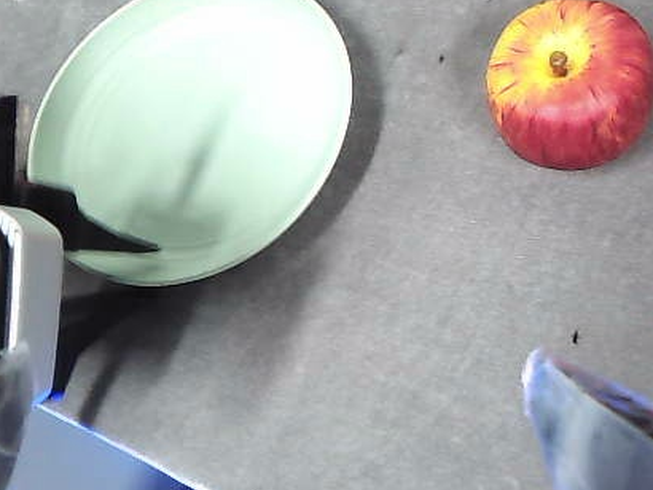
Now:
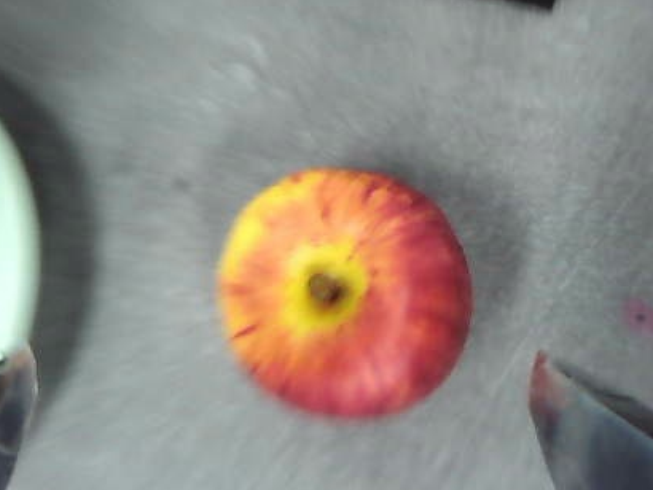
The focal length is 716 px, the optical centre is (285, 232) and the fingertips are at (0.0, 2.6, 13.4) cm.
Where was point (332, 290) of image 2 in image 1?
[566, 59]
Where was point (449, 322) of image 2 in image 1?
[643, 71]
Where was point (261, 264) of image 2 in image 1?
[519, 48]
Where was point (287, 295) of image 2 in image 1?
[536, 64]
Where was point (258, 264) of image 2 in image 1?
[517, 49]
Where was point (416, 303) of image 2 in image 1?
[622, 57]
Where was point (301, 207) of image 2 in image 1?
[547, 14]
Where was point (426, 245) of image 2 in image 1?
[628, 28]
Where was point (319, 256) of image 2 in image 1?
[558, 40]
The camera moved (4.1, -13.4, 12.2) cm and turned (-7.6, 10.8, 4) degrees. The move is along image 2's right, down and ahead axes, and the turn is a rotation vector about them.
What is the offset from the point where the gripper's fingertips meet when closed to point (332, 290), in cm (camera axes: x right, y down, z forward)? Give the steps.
Match in image 1: (566, 59)
Lens distortion: small
Corrected for the turn = (566, 59) rotated by (7.6, -10.8, -4) degrees = (412, -48)
Disparity in y = -48 − 290 = -338 px
Pixels from centre = -48 − 232 = -280 px
Depth = (focal length × move down − pixels from centre × move ahead) ÷ disparity = (716 × (-13.4) − (-280) × 12.2) ÷ (-338) = (-9594.4 − (-3416)) ÷ (-338) = -6178.4 ÷ (-338) = 18.3 cm
Right of the camera = (x − centre x) × depth ÷ focal length = (332 − 285) × 18.3 ÷ 716 = 1.2 cm
Down from the camera = (y − centre y) × depth ÷ focal length = (290 − 232) × 18.3 ÷ 716 = 1.5 cm
Offset = (right, down, depth) − fingertips = (1.2, 1.5, 18.3) − (0.0, 2.6, 13.4) = (1.2, -1.1, 4.9) cm
If I closed now, would that point be between the fingertips? no
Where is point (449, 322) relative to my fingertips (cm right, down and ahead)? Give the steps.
Match in image 1: (643, 71)
Lens distortion: small
Corrected for the turn = (643, 71) rotated by (7.6, -10.8, -4) degrees = (483, -37)
Disparity in y = -37 − 322 = -359 px
Pixels from centre = -37 − 232 = -269 px
Depth = (focal length × move down − pixels from centre × move ahead) ÷ disparity = (716 × (-13.4) − (-269) × 12.2) ÷ (-359) = (-9594.4 − (-3281.8)) ÷ (-359) = -6312.6 ÷ (-359) = 17.6 cm
Right of the camera = (x − centre x) × depth ÷ focal length = (449 − 285) × 17.6 ÷ 716 = 4.0 cm
Down from the camera = (y − centre y) × depth ÷ focal length = (322 − 232) × 17.6 ÷ 716 = 2.2 cm
Offset = (right, down, depth) − fingertips = (4.0, 2.2, 17.6) − (0.0, 2.6, 13.4) = (4.0, -0.4, 4.2) cm
If I closed now, would that point be between the fingertips? no
